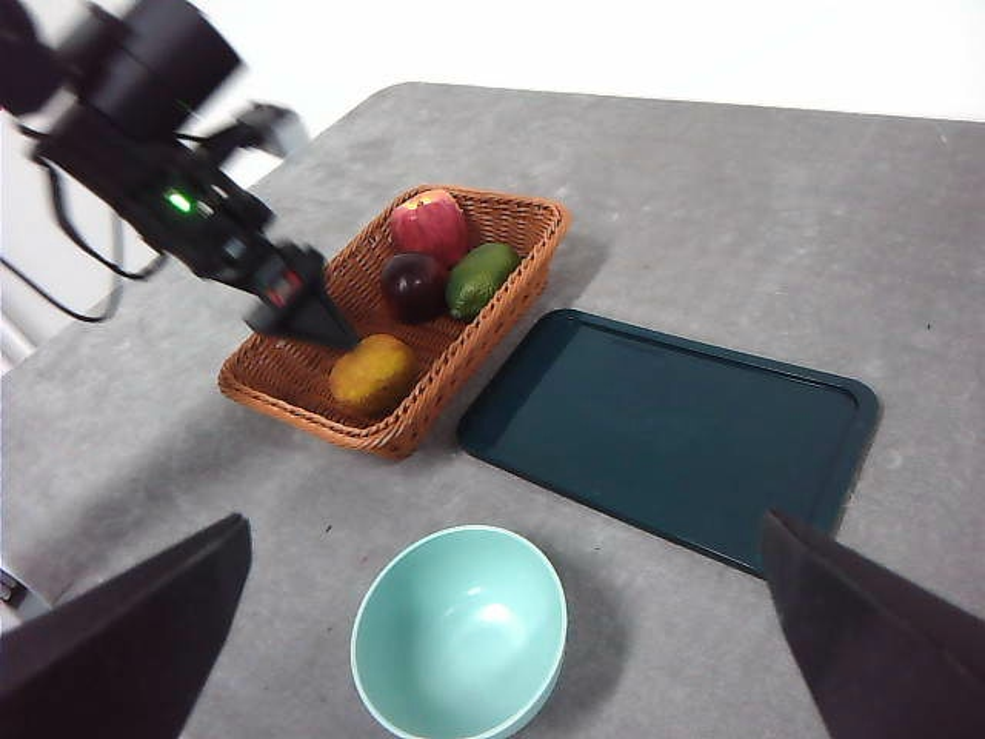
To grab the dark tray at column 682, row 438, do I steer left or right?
Right
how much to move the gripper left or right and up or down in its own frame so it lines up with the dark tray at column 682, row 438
Right: 12.5 cm / down: 15.1 cm
